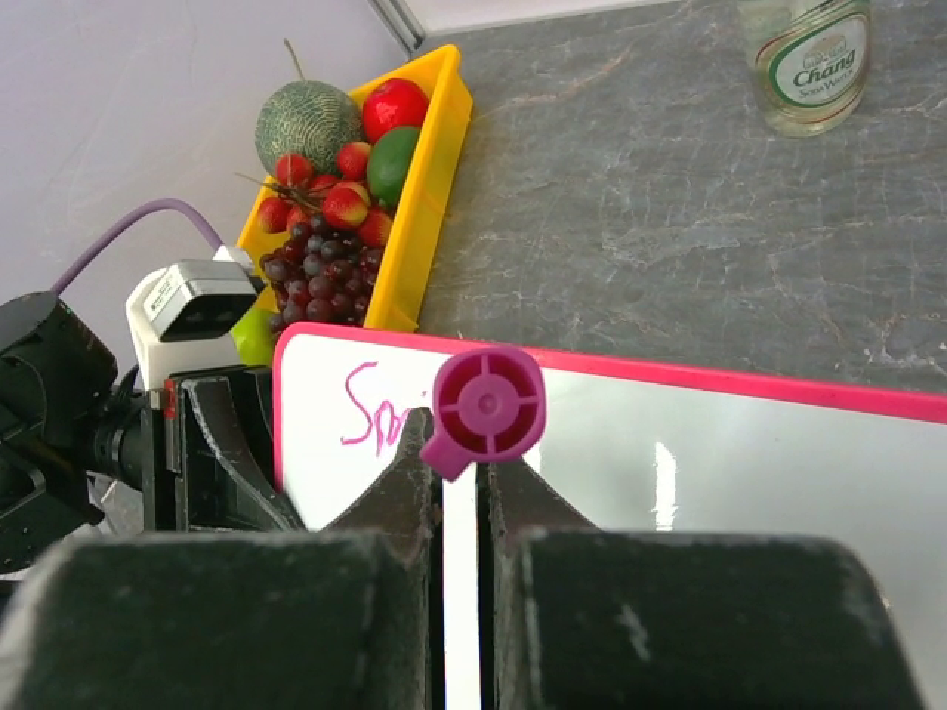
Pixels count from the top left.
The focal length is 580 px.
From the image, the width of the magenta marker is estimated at 19 millimetres.
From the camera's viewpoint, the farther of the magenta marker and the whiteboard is the whiteboard.
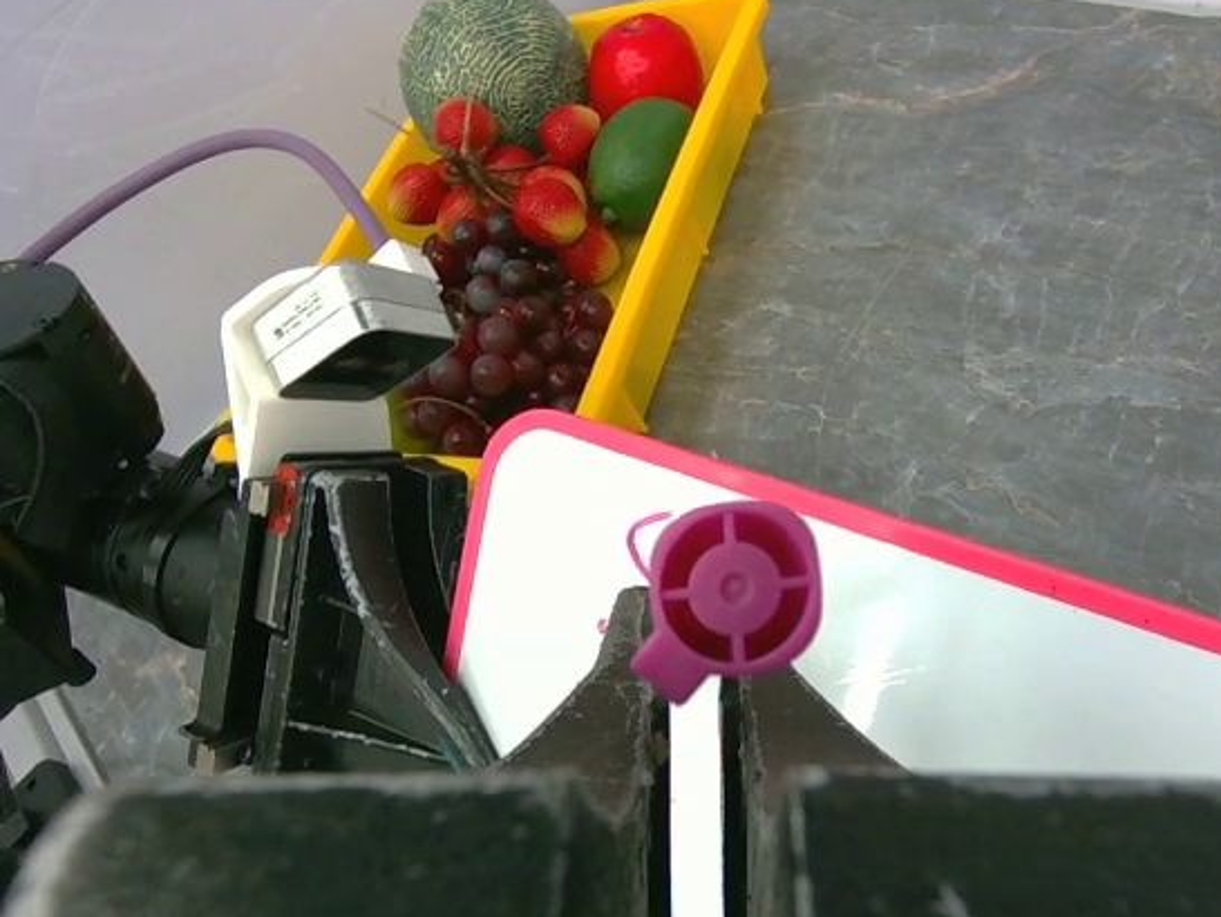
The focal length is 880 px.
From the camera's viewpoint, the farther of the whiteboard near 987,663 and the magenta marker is the whiteboard.
